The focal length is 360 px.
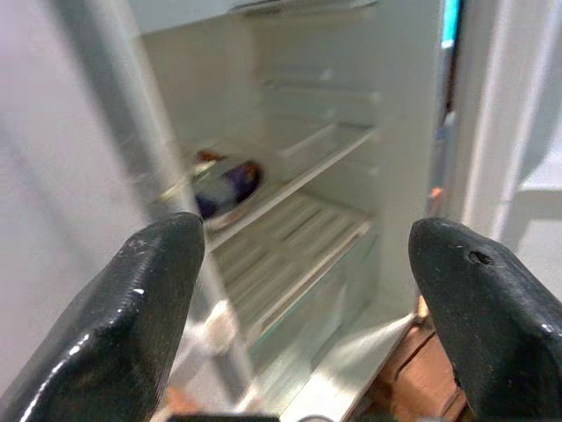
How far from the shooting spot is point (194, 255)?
0.312 ft

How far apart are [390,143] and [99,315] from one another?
0.551 meters

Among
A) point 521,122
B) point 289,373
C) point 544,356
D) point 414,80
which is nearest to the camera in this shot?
point 544,356

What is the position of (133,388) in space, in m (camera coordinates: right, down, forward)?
(-0.027, 0.032, 0.065)

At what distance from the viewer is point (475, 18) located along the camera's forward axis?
397 millimetres

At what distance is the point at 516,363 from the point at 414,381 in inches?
28.74

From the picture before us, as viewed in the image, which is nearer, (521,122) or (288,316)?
(521,122)

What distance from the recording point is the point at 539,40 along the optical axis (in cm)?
33.0

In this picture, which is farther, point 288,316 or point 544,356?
point 288,316

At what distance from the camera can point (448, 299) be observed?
0.082m

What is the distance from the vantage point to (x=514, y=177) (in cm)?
41.4

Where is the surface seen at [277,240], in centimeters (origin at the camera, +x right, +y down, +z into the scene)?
(-0.8, 4.9, 59.8)

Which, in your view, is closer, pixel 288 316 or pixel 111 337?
pixel 111 337

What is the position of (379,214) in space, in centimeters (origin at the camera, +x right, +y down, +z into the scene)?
(17.6, 0.5, 64.5)

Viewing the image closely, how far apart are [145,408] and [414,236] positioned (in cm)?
7.8

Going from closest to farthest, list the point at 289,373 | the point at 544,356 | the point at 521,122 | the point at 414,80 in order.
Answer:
the point at 544,356 < the point at 521,122 < the point at 414,80 < the point at 289,373

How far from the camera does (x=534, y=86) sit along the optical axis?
1.156 ft

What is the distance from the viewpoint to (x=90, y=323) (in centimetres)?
5.7

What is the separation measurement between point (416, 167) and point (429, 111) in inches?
3.68

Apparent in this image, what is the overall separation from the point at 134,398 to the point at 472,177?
0.520 metres

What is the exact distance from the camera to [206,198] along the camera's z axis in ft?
1.242

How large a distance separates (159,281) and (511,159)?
1.449 ft

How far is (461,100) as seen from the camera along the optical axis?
1.486 ft
